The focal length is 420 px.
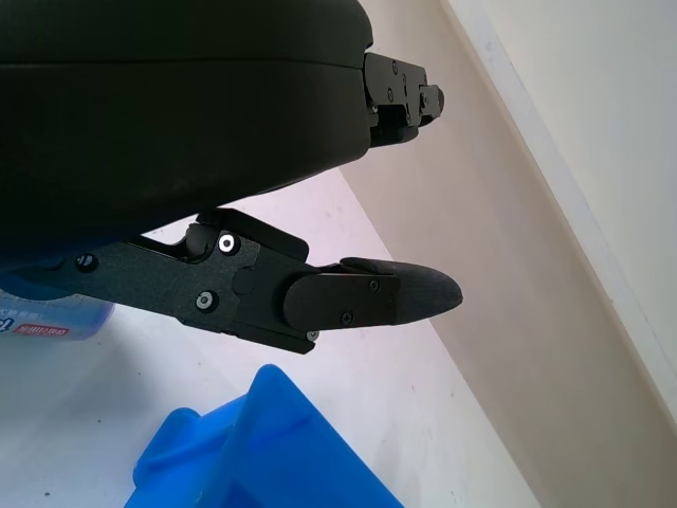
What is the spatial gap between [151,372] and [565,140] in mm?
552

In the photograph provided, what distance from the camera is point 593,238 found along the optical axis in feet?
1.757

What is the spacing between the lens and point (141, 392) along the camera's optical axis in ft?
0.684

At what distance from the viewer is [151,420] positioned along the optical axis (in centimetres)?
20.7

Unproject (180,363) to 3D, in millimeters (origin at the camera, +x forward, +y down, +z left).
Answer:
(232, 64, 89)

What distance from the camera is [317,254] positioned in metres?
0.430

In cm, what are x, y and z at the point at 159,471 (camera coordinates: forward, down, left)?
(18.4, 9.9, 8.0)

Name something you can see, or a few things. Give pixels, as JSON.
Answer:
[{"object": "tube", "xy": [47, 316]}]

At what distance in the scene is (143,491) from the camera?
0.178 metres

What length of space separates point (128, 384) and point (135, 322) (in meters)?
0.033

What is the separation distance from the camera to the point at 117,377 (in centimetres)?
20.2

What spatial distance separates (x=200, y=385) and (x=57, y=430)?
0.075 metres

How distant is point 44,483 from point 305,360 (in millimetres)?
185

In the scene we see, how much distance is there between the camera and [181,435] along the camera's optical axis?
203 millimetres

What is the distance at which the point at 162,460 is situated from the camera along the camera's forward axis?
18.4 centimetres
